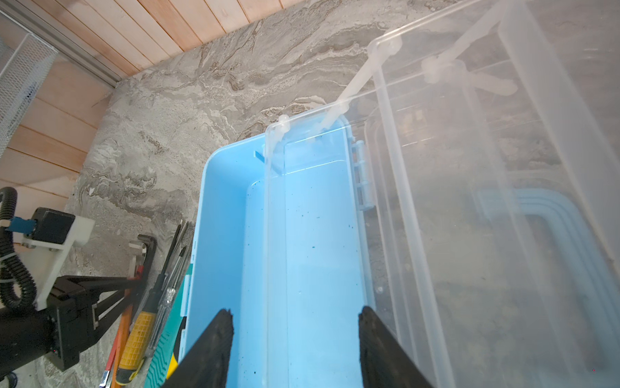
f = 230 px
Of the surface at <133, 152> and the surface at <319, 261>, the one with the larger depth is the surface at <133, 152>.
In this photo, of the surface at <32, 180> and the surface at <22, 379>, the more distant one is the surface at <32, 180>.
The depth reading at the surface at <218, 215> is 23.1 centimeters.
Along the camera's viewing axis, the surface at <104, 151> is 50.0 centimeters out.
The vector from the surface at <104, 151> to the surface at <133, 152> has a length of 13.3 centimeters.
